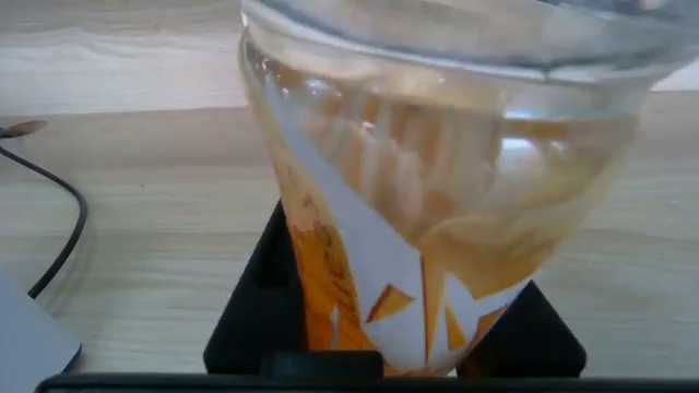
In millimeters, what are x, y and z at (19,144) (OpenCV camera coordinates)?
(-364, -59, 389)

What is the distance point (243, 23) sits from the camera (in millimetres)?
359

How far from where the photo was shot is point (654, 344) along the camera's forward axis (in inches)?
6.81

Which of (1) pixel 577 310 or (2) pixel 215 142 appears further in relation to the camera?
(2) pixel 215 142

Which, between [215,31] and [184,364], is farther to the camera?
[215,31]

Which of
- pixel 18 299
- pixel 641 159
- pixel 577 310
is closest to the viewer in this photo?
pixel 18 299

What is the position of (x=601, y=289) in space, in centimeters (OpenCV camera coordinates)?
(14.5, 5.3, 19.9)

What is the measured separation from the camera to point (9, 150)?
378mm

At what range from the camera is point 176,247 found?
0.242m

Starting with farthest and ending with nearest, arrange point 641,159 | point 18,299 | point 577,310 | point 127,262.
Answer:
point 641,159 → point 127,262 → point 577,310 → point 18,299

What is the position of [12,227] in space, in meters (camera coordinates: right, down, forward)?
(-0.259, 0.023, 0.271)

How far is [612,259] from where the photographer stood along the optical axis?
8.43 inches

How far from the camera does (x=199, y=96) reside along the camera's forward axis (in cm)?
41.3

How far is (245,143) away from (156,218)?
115 mm

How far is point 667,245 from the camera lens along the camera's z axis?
0.720ft

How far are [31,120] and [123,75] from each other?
0.147 metres

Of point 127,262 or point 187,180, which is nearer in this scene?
point 127,262

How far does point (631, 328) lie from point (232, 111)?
395mm

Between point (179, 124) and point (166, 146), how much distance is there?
0.158ft

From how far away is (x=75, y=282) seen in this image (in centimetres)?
22.4

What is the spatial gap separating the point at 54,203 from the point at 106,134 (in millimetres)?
121

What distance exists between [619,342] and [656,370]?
0.017 metres

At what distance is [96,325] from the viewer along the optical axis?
0.199 meters
